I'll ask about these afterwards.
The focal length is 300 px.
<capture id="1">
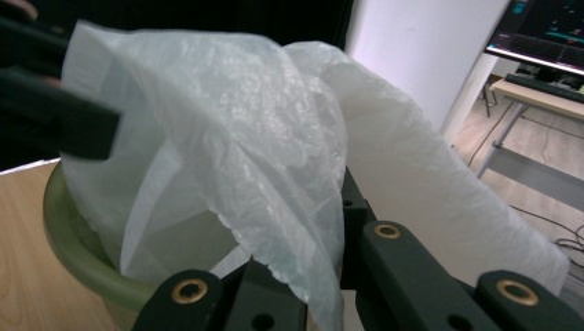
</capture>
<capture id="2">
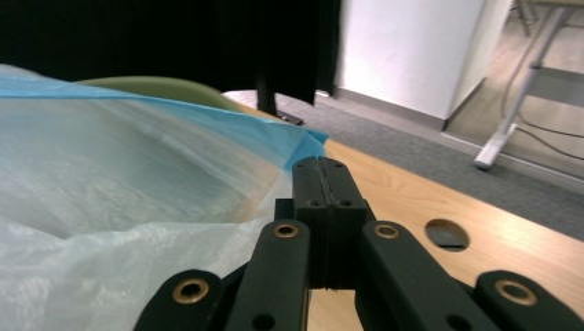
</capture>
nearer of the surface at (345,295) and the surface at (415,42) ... the surface at (345,295)
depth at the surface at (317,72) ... 161 centimeters
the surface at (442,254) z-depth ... 33 centimeters
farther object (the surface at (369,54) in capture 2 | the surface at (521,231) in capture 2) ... the surface at (369,54) in capture 2
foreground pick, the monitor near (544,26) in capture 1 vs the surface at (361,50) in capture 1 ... the monitor near (544,26) in capture 1
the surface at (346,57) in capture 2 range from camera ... 182 centimeters
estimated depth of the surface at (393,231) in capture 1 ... 7 centimeters
